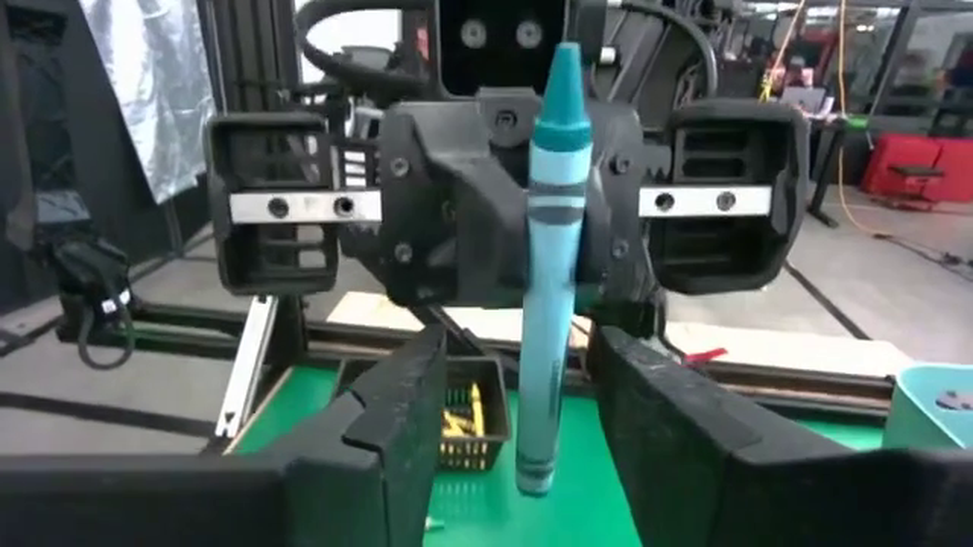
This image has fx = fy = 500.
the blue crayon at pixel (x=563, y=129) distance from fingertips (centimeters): 5.5
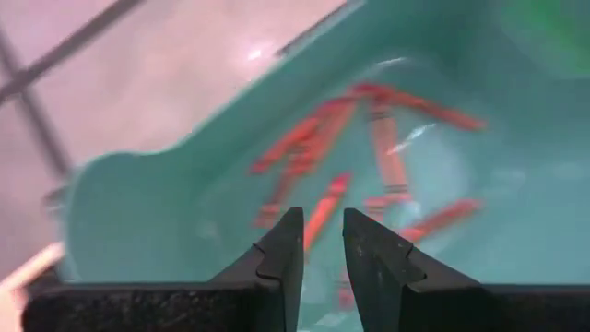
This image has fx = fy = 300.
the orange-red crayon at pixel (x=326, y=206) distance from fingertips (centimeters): 13.5
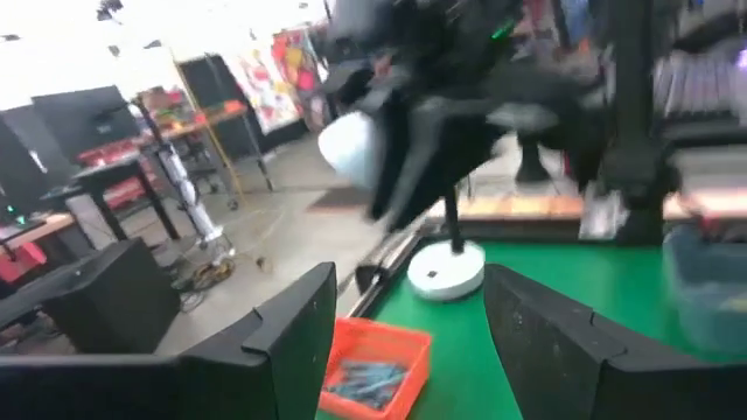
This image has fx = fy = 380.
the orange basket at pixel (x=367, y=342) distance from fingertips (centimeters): 42.4
